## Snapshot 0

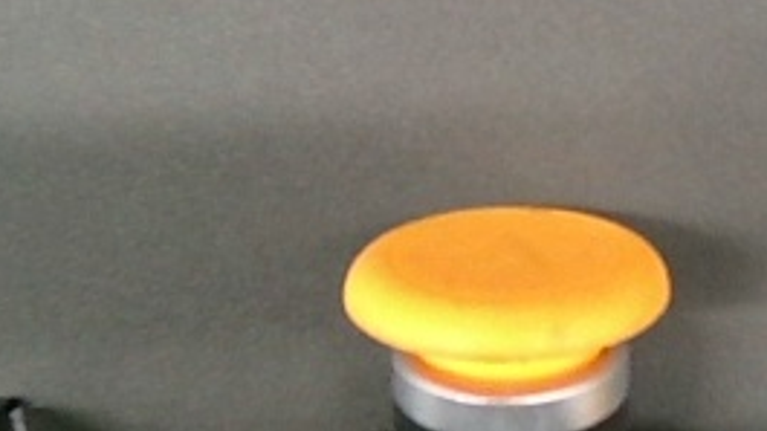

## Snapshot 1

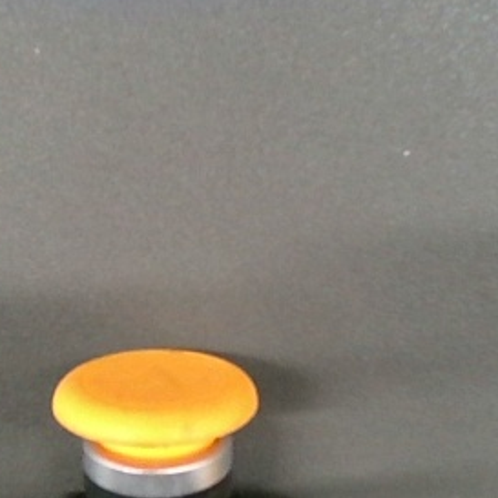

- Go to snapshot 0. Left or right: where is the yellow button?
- Right.
